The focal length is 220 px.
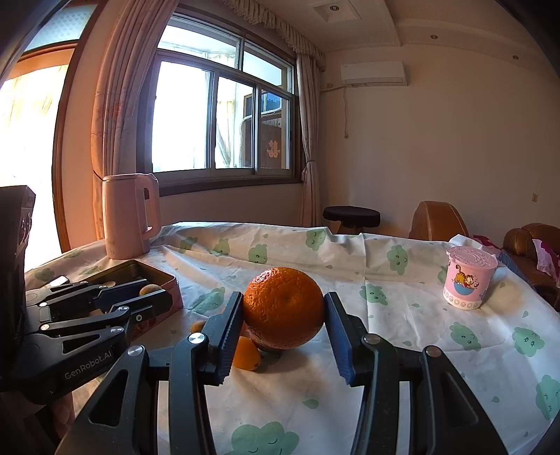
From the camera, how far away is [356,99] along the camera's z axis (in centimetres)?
206.1

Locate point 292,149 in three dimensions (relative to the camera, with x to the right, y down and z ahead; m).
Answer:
(0.110, -1.024, 2.262)

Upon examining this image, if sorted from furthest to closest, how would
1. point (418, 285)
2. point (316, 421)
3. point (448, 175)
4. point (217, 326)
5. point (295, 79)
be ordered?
1. point (295, 79)
2. point (448, 175)
3. point (418, 285)
4. point (316, 421)
5. point (217, 326)

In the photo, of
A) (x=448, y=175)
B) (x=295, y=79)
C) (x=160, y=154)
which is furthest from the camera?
(x=295, y=79)

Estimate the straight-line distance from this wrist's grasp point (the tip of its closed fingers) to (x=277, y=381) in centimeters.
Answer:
10.8

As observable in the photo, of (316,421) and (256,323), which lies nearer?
(256,323)

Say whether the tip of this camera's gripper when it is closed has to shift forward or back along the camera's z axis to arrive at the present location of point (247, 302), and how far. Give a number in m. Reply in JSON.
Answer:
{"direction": "back", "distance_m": 0.021}

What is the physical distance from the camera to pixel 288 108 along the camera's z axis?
211.1 cm

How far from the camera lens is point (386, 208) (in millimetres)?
2244

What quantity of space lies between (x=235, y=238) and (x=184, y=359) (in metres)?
0.431

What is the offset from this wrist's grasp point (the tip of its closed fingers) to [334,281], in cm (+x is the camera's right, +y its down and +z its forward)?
(9.1, 3.6, 24.3)

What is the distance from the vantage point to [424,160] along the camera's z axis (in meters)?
1.837

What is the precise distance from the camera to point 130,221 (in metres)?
0.442

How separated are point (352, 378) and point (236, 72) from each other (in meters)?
2.053

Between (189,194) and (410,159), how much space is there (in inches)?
86.37

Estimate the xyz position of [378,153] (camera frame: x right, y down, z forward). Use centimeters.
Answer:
(109.9, -99.5, 212.8)

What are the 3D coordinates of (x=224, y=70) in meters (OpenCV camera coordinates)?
(-0.479, -1.409, 1.312)

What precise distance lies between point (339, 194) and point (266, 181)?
3.377 ft

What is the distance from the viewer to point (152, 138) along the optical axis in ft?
3.408

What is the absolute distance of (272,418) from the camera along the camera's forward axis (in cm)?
13.4

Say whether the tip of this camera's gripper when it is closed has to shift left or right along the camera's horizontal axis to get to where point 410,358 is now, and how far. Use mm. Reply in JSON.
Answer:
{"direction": "right", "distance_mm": 49}

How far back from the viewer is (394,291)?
327 mm

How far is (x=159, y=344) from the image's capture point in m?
0.205

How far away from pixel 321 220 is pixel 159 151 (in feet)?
6.241

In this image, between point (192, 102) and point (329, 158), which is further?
point (329, 158)

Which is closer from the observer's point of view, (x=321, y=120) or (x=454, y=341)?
(x=454, y=341)

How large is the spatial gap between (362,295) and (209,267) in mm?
289
